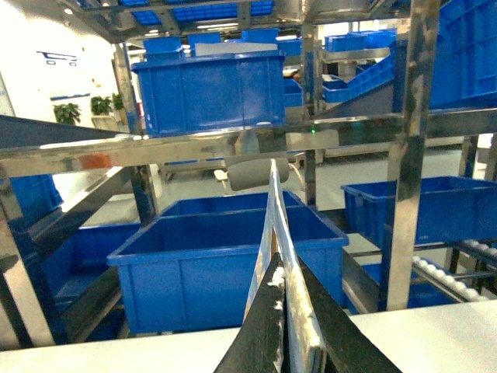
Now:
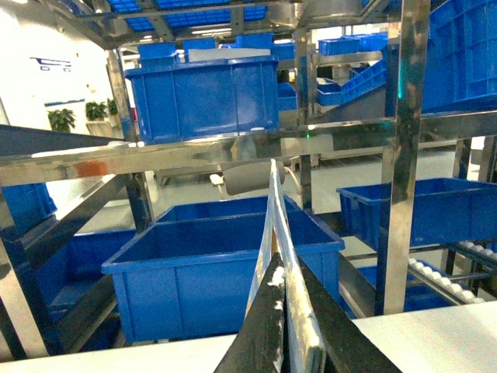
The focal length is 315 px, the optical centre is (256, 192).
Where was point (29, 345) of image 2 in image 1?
[35, 334]
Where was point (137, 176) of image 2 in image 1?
[142, 171]
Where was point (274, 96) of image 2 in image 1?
[280, 91]
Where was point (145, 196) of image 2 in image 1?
[150, 191]
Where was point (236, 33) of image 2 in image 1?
[243, 27]
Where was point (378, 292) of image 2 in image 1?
[382, 289]
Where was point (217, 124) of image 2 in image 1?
[223, 119]
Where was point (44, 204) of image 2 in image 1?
[51, 197]
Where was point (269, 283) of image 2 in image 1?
on the gripper
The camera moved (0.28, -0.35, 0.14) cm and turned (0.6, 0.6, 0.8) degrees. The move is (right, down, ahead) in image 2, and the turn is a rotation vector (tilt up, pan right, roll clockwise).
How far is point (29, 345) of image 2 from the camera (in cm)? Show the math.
Match in image 1: (35, 334)
Lens distortion: small
Corrected for the turn = (35, 334) rotated by (-0.6, -0.6, -0.8) degrees = (31, 342)
Shift in y = 342 − 345 = -3 px, too small to triangulate
Estimated depth ≈ 54.4 cm
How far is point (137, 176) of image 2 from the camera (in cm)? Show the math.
Match in image 1: (142, 171)
Lens distortion: small
Corrected for the turn = (142, 171) rotated by (-0.6, -0.6, -0.8) degrees = (138, 176)
Shift in x = 138 − 137 = 1 px, too small to triangulate
Estimated depth ≈ 114.9 cm
